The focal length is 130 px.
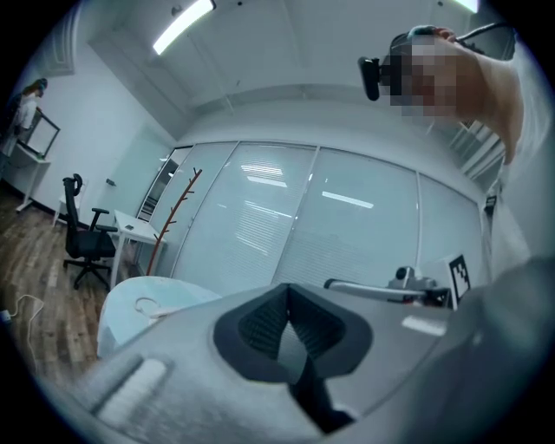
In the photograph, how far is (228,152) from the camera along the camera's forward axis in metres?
1.604

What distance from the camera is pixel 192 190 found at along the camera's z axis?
5.022 ft

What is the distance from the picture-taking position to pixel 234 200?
1.302m

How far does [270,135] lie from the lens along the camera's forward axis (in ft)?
4.843

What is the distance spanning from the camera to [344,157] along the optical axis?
117.3 centimetres

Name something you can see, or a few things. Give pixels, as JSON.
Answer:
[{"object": "table", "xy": [130, 303]}]

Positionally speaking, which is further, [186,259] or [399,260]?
[186,259]

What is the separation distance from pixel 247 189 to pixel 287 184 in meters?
0.415

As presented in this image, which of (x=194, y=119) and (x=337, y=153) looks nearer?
(x=337, y=153)

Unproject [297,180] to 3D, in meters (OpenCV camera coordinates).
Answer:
(0.159, -0.379, 1.209)

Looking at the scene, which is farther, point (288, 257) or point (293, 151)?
point (293, 151)

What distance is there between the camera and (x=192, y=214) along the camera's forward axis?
1387 mm

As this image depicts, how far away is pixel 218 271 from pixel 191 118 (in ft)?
11.448

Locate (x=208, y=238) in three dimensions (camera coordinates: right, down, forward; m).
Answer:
(-0.729, 0.178, 1.233)

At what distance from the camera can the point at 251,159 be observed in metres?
1.444

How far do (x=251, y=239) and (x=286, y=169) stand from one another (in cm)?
77.4

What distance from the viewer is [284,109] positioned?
1632mm

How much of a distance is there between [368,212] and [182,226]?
195.6 centimetres
